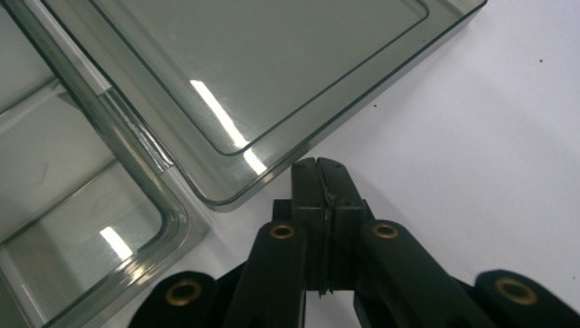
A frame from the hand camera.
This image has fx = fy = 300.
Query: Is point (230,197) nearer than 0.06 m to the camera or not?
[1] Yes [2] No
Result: 2
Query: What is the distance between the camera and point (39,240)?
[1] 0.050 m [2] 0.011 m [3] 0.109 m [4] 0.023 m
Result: 3
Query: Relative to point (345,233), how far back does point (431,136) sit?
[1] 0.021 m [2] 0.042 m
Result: 2
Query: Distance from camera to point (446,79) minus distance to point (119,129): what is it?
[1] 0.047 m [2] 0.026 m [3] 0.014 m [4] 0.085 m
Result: 1
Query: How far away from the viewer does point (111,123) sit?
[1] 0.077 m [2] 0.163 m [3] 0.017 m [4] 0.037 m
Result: 1
